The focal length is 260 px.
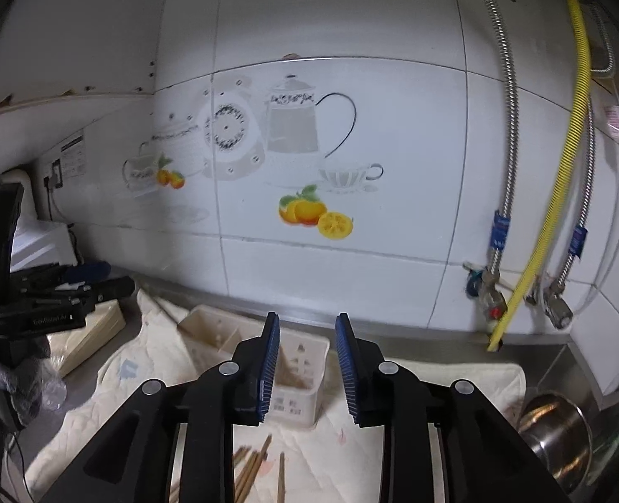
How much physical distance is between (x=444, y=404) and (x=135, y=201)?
1.742 ft

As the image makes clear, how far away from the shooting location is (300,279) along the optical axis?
0.376m

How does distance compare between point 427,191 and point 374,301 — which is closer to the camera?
point 427,191

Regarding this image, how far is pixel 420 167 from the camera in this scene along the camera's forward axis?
27.2 centimetres

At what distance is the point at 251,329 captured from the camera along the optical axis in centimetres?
32.5

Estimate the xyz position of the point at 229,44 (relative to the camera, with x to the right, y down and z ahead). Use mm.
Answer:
(-108, -288, 258)

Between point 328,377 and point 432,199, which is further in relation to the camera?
point 328,377

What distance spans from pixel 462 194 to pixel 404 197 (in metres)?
0.077

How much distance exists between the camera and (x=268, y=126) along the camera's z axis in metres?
0.298

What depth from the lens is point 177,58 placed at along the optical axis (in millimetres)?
277

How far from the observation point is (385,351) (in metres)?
0.357

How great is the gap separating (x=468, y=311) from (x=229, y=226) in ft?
1.254

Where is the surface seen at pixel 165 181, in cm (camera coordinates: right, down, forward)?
(-23.9, -11.7, 37.0)

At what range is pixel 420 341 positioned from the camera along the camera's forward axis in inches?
13.25

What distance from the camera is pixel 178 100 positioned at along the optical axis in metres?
0.307

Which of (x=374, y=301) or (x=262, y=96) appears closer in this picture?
(x=262, y=96)

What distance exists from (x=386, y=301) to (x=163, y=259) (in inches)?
16.12

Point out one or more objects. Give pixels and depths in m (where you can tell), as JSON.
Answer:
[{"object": "holder", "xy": [301, 373], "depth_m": 0.327}, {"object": "loose chopsticks", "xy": [251, 473], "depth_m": 0.231}, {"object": "white appliance", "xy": [42, 244]}]
